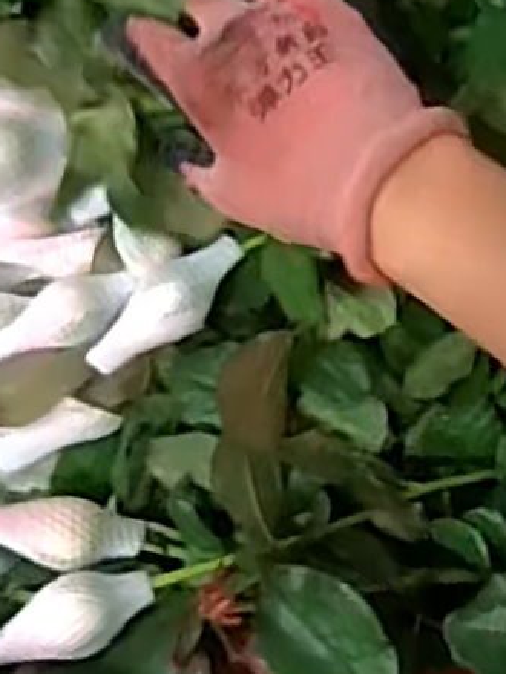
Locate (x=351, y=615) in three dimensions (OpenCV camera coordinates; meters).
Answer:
(0.040, 0.112, 0.449)

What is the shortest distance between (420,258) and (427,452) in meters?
0.214

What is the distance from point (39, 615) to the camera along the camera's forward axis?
0.501 m

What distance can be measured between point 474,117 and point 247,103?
0.457 feet

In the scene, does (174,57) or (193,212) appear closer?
(174,57)

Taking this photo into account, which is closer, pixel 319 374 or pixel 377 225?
pixel 377 225

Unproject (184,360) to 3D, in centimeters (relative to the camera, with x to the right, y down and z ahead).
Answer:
(-3.2, 1.1, 53.4)

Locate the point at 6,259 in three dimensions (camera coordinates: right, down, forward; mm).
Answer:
(-123, -39, 566)

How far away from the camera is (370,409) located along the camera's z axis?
0.534 m

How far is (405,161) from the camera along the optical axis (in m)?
0.365

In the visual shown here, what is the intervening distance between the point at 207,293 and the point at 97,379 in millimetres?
66

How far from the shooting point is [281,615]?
0.469m

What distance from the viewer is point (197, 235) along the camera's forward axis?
0.475 m

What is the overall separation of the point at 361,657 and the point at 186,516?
116 mm

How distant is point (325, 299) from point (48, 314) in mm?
132

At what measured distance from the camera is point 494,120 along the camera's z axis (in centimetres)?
48.0

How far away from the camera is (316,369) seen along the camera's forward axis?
51.9 centimetres

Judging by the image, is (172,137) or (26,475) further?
(26,475)

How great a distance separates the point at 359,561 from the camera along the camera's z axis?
512 mm

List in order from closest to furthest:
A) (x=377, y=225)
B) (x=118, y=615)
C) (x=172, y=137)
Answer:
1. (x=377, y=225)
2. (x=172, y=137)
3. (x=118, y=615)

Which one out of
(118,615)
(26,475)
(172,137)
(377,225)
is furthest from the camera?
(26,475)

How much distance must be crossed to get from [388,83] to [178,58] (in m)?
0.076

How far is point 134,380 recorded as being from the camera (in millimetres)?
520
